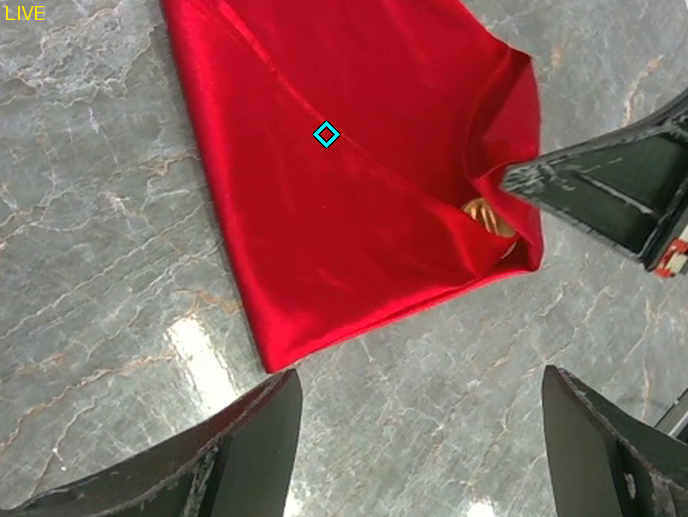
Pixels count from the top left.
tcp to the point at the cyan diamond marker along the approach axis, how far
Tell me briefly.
Roughly 24.2 cm.
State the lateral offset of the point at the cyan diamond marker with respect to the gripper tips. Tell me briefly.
Something like 6.1 cm to the left.
